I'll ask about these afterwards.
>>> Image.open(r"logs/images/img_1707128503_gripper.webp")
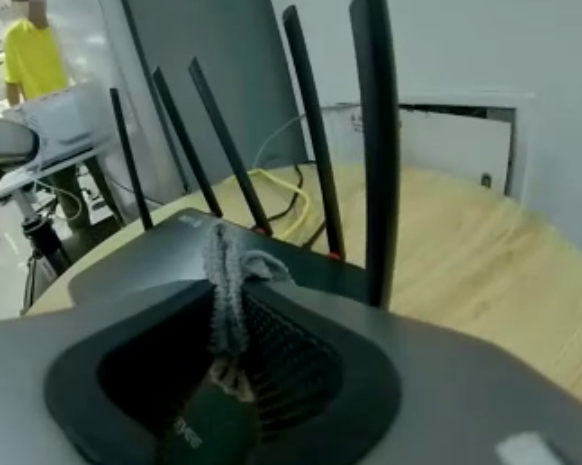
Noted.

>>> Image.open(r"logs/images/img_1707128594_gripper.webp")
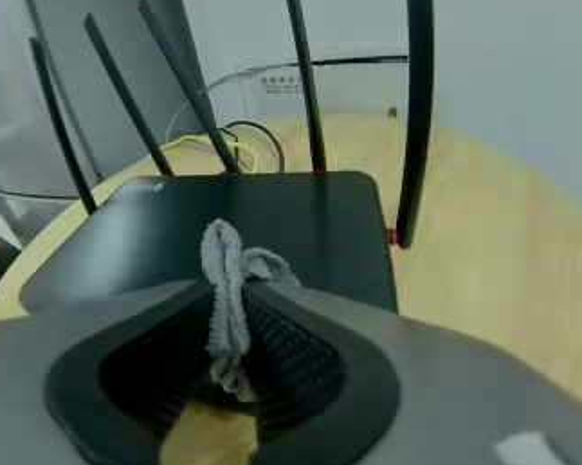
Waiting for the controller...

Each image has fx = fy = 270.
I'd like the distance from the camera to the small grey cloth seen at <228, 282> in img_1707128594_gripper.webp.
around 10.9 cm
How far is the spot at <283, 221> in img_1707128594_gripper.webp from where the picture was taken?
around 18.7 cm
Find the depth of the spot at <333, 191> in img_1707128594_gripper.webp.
around 20.3 cm
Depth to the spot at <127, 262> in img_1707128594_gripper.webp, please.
around 17.1 cm
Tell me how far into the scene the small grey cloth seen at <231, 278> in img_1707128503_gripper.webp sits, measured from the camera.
around 10.9 cm
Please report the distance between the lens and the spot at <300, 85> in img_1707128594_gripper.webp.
around 42.4 cm
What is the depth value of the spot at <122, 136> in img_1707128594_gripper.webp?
around 43.4 cm
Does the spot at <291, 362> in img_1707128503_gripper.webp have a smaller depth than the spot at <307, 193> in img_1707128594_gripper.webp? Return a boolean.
true
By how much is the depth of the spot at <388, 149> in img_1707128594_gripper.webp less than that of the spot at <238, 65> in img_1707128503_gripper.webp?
22.3 cm
